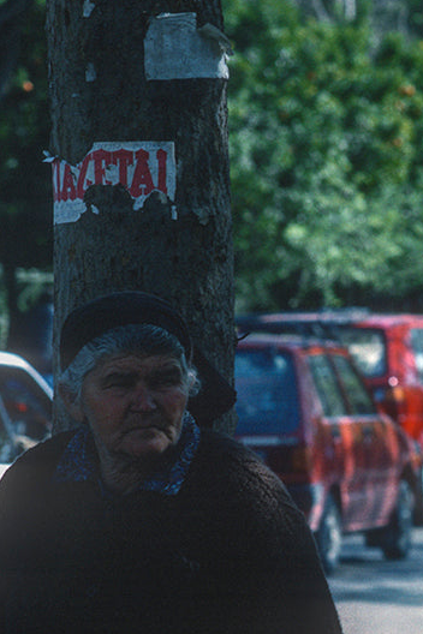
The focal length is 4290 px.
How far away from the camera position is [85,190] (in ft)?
28.3

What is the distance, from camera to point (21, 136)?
60968mm

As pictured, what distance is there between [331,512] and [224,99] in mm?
22358

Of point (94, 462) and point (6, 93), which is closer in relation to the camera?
point (94, 462)

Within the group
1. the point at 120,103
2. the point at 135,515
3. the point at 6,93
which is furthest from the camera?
the point at 6,93

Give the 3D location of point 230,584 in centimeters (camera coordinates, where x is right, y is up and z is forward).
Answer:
(3, -43, 694)

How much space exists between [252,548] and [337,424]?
24.3m

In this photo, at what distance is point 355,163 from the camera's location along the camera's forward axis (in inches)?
2681

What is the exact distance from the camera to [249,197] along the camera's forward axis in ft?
200

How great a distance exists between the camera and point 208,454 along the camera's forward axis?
7.14 m

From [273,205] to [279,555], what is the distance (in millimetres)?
55038

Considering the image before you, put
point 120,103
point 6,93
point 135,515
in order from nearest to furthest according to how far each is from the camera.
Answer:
point 135,515 → point 120,103 → point 6,93

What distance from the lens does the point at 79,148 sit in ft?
28.3

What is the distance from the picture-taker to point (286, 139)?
6242 centimetres

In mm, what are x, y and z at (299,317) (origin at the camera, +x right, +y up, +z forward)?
(838, -6, 40785)

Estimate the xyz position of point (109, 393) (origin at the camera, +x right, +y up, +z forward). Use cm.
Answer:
(-17, -13, 713)

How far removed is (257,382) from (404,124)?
39046 mm

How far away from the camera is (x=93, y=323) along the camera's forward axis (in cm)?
726

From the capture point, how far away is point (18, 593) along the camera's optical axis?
711cm

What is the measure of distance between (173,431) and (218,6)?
5.93ft

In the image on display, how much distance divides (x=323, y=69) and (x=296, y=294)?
151 inches

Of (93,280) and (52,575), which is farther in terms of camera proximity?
(93,280)

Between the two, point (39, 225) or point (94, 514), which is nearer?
point (94, 514)
